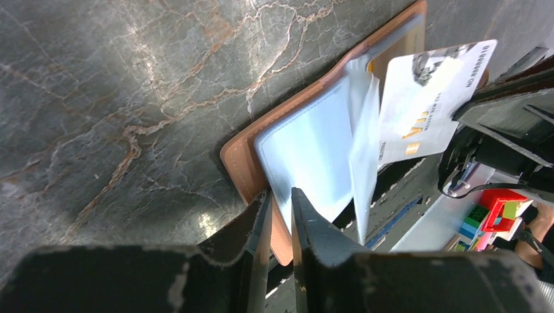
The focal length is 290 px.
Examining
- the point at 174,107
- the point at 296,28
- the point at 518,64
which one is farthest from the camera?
the point at 518,64

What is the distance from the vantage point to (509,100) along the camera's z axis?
0.160 m

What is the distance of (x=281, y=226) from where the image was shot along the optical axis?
0.166m

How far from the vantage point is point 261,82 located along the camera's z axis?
0.123 m

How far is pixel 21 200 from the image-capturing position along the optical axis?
0.084m

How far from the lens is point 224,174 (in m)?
0.130

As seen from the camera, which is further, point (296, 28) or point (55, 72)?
point (296, 28)

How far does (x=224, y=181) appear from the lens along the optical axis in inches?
5.21

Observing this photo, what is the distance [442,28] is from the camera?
21.1 centimetres

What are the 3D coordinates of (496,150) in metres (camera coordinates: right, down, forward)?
(0.281, -0.007, 0.362)

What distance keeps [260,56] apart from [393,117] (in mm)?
96

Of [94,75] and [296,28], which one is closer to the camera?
[94,75]

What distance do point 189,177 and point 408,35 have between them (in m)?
0.154

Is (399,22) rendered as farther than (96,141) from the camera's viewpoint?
Yes

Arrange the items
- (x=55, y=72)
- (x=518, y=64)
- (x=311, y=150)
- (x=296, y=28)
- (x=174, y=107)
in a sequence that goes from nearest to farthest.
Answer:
(x=55, y=72), (x=174, y=107), (x=296, y=28), (x=311, y=150), (x=518, y=64)

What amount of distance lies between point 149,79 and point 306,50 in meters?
0.070

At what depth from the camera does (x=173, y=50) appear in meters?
0.094

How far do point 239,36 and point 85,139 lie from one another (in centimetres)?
6.2

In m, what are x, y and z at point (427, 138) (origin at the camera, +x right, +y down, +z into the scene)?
(0.099, -0.012, 0.190)

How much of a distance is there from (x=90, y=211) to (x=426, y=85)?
0.165 metres

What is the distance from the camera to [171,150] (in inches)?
4.27

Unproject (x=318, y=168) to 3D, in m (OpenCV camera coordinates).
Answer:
(0.023, 0.007, 0.164)
